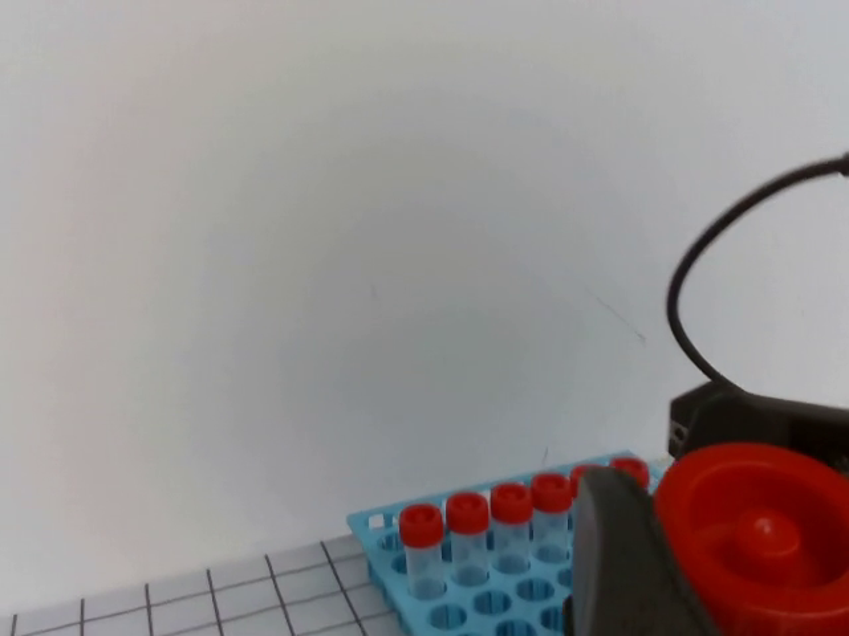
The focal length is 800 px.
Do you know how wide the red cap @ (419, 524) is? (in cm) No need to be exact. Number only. 3
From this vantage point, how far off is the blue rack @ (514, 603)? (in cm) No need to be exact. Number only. 54
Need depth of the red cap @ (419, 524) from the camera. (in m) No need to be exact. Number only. 0.54
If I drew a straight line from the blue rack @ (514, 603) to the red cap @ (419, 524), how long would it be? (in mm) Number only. 82
